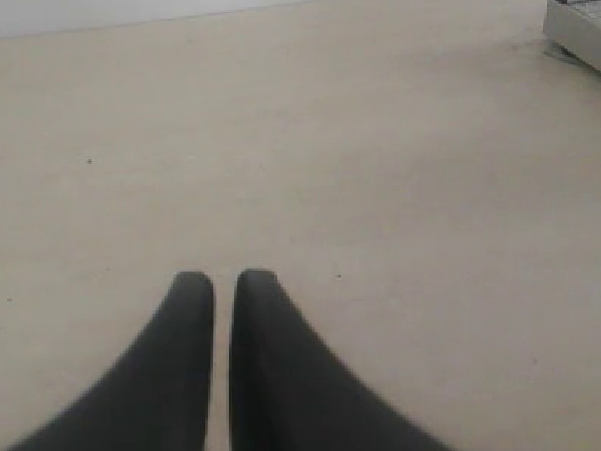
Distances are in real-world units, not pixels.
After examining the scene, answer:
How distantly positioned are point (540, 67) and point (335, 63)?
0.15 metres

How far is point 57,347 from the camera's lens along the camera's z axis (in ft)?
1.12

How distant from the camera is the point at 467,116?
0.51m

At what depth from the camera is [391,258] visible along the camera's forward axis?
398 mm

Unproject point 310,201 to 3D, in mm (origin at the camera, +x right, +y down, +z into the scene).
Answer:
(6, -14, 436)

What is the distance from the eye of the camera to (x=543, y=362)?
0.35 meters

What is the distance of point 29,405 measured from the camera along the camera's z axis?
1.045 ft

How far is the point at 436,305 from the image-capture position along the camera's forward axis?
37.1cm

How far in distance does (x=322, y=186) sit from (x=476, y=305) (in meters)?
0.12

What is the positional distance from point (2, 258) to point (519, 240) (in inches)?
11.05

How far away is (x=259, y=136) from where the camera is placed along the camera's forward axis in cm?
49.2

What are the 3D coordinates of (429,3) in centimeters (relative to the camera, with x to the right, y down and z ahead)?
(11.8, -20.3, 67.2)

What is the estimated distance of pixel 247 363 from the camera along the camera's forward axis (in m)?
0.09

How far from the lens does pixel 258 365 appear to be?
0.09 meters

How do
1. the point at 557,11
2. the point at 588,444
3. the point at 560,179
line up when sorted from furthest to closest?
the point at 557,11 → the point at 560,179 → the point at 588,444

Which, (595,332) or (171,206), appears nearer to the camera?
(595,332)

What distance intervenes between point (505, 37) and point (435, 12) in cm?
7.3

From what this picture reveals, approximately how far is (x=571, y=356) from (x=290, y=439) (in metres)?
0.31

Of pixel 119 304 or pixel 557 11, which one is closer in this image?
pixel 119 304

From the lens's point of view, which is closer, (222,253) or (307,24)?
(222,253)

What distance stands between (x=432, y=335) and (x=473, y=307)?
3.0 centimetres

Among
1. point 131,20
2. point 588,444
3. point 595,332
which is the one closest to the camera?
point 588,444

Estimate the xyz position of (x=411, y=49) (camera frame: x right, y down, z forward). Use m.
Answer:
(0.090, -0.143, 0.597)
